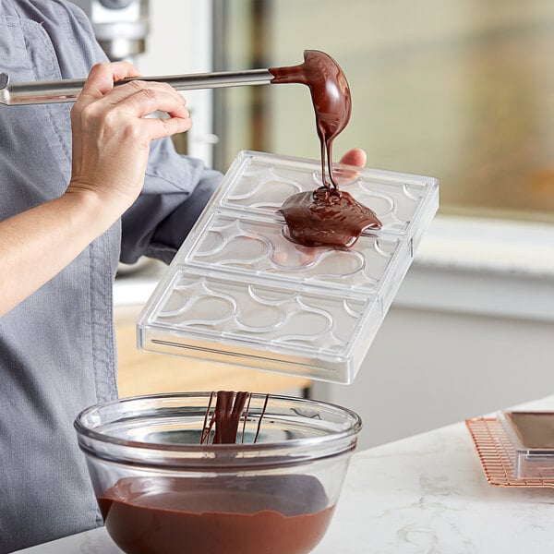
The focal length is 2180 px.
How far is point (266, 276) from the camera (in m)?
1.854
